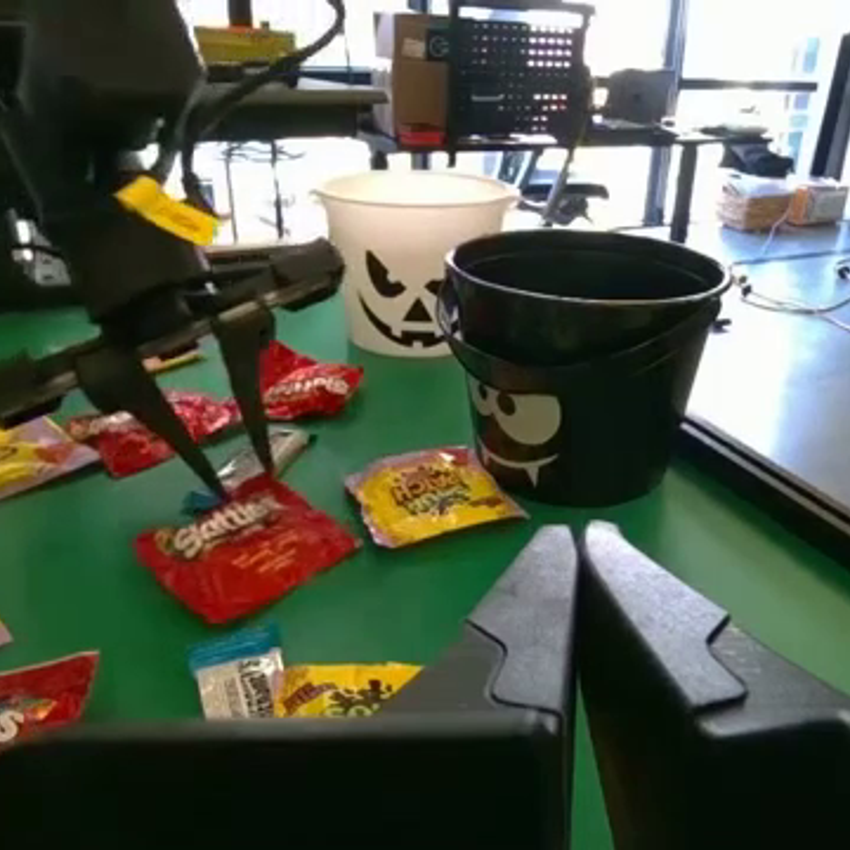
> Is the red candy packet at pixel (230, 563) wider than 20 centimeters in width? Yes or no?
no
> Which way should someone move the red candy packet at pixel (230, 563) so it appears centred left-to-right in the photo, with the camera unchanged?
right
